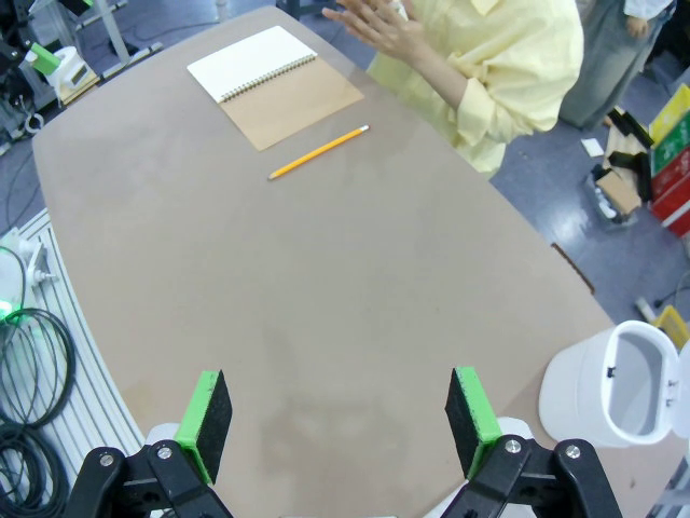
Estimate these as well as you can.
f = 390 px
Tell me the distance between the spot at pixel (635, 494) and the spot at pixel (657, 384). Answer in cm. No need to be exact.
Answer:
20 cm
What's the depth of the spot at pixel (520, 271) in this frame? Answer in cm. No need to be exact.
Answer:
51 cm
Please report the distance between the lens and the spot at pixel (657, 384). Answer in cm. No need to be exact.
Answer:
35 cm
What is the Euclidean distance between the spot at pixel (477, 91) and the spot at pixel (491, 218)? Answer in cm. No need to be exact.
Answer:
20 cm
